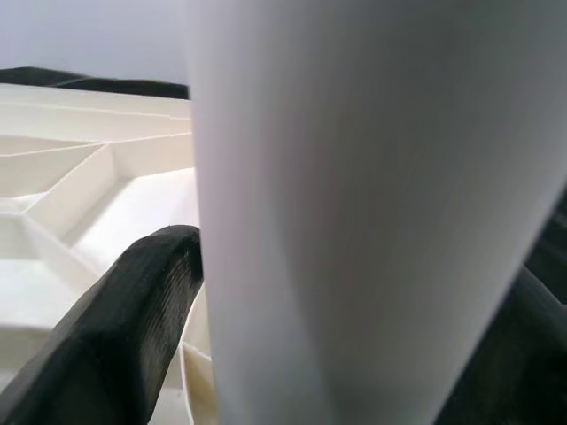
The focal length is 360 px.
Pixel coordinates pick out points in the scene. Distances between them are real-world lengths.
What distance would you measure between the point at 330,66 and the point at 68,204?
0.228 m

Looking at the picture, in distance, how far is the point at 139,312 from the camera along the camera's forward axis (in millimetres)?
60

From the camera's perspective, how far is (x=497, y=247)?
0.057m

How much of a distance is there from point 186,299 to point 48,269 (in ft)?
0.487

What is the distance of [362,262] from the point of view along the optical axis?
2.16 inches

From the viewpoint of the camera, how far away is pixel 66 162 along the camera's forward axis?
25.8 centimetres

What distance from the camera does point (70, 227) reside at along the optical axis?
21.0 cm

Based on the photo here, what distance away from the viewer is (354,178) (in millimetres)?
49

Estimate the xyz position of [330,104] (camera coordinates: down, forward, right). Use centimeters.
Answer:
(-1.3, 4.6, 0.6)

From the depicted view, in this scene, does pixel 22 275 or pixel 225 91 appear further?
pixel 22 275

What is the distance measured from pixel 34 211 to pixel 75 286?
2.71 inches

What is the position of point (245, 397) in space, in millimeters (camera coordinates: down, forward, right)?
(38, 71, -7)

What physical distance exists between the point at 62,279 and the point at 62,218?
51mm

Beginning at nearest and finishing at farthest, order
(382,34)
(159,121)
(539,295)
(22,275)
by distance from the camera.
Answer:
(382,34) → (539,295) → (22,275) → (159,121)

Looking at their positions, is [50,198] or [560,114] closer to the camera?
[560,114]

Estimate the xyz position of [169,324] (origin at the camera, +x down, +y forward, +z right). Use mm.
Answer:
(22, 67, -21)

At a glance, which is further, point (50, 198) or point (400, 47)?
point (50, 198)

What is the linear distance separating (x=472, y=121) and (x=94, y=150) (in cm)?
28.3

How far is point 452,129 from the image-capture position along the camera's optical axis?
46mm

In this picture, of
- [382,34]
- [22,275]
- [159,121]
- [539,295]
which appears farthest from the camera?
[159,121]

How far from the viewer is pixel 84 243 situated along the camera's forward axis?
0.200m

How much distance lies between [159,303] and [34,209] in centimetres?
19.5

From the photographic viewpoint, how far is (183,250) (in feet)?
0.246
